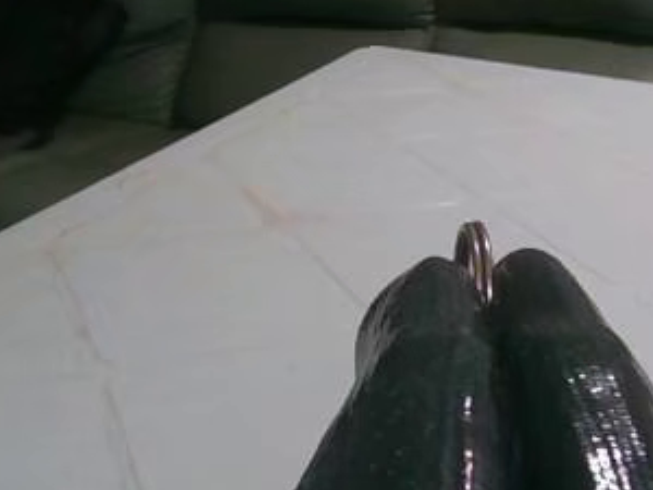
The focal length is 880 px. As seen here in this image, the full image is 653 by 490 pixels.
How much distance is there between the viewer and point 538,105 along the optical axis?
0.73 metres

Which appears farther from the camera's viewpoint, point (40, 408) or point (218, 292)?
point (218, 292)

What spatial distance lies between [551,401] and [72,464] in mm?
262

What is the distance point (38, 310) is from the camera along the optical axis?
0.40 meters

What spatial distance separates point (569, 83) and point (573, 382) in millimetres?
778

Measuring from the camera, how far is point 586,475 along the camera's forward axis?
0.06 meters

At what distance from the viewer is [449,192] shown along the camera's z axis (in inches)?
20.15

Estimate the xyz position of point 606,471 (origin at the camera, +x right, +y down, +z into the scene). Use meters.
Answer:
(0.020, 0.016, 0.062)

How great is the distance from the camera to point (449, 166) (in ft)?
1.81

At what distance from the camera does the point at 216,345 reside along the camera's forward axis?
1.201ft

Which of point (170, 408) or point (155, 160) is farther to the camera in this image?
point (155, 160)

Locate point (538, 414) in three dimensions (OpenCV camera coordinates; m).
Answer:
(0.016, 0.013, 0.068)

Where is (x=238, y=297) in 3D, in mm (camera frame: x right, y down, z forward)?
(-39, 23, 402)

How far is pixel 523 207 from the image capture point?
1.611ft

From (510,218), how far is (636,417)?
42.1 centimetres

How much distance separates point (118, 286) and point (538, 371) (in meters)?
0.36

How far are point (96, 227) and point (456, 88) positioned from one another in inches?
15.98

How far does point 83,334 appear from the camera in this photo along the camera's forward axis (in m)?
0.38

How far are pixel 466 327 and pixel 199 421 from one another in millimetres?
257

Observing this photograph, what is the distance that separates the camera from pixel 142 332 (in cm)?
37.6

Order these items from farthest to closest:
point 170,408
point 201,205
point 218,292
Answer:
point 201,205
point 218,292
point 170,408

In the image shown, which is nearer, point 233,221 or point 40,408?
point 40,408

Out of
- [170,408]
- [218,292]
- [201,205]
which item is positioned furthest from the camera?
[201,205]
